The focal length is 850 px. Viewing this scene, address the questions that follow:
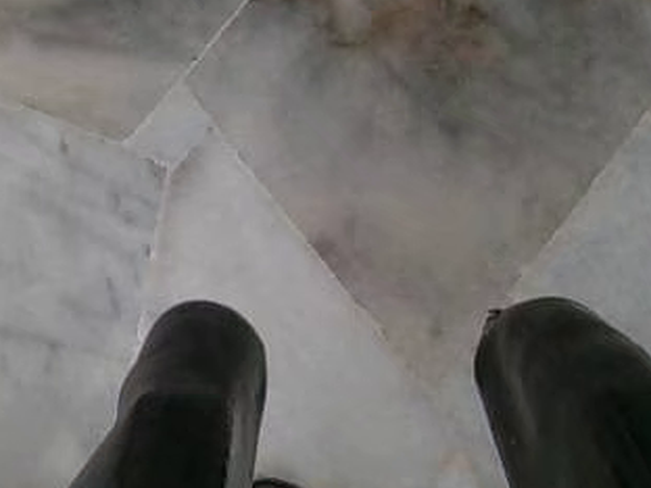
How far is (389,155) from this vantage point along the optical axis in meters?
0.68

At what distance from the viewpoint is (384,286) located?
664 mm

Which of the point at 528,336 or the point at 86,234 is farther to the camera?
the point at 86,234

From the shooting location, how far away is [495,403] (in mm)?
104

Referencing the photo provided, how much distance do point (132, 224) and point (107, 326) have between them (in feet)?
0.28

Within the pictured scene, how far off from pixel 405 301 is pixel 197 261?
16.8cm

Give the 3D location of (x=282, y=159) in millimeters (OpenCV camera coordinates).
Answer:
(-36, -68, 682)

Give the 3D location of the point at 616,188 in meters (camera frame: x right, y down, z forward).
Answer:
(0.225, -0.043, 0.682)

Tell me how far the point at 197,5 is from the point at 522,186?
1.007 ft

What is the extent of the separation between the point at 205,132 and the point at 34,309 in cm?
20.1

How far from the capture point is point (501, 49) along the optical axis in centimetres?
70.0

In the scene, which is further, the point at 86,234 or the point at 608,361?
the point at 86,234

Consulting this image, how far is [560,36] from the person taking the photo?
70.3 cm

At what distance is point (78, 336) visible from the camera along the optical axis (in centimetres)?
65.5

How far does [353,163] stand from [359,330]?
0.439ft

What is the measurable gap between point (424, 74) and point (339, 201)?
12.6cm

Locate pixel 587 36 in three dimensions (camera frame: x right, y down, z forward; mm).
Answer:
(208, -167, 703)

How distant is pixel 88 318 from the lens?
0.66m

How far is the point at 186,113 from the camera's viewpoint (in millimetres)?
689

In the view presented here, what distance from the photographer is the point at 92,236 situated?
67.1 cm

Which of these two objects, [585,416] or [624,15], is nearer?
[585,416]
